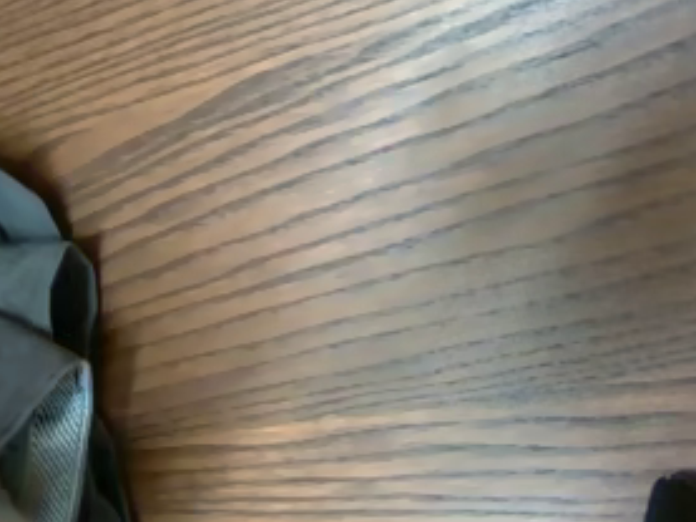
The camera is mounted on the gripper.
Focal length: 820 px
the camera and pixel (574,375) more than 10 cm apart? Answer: yes
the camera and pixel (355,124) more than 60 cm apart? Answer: no
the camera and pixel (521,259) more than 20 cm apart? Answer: yes
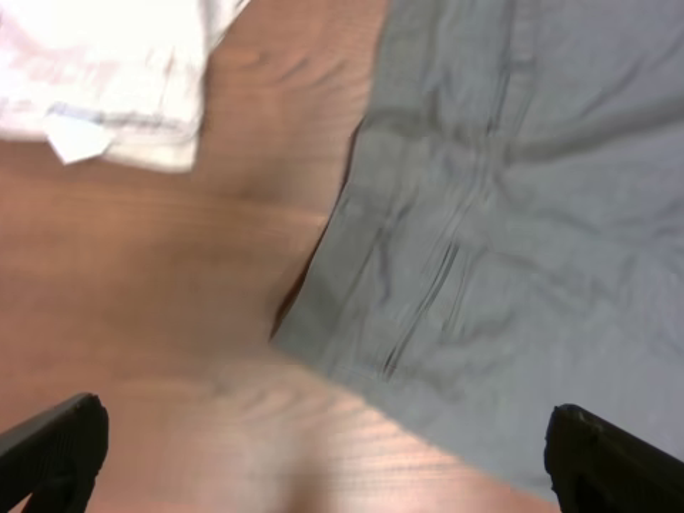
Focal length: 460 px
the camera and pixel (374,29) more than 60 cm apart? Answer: no
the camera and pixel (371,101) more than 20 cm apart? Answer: yes
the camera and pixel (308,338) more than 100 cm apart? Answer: no
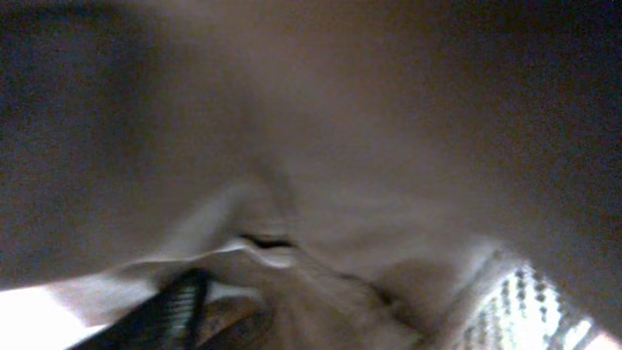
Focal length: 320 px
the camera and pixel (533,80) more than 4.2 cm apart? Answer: yes
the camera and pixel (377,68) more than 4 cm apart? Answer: yes
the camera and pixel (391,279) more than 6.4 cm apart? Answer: yes
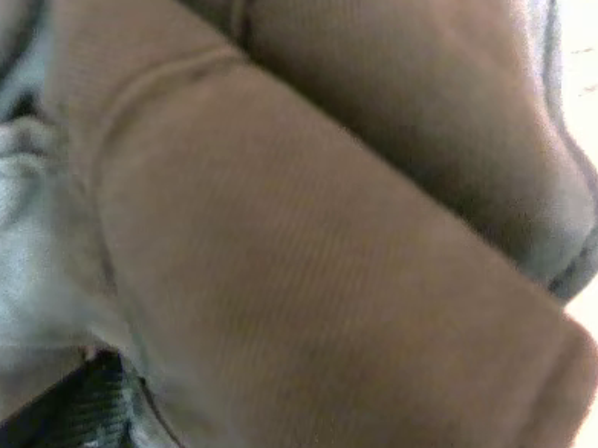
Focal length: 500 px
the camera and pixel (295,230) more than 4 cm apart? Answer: yes
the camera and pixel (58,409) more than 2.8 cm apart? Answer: yes
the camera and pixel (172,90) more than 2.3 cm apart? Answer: yes
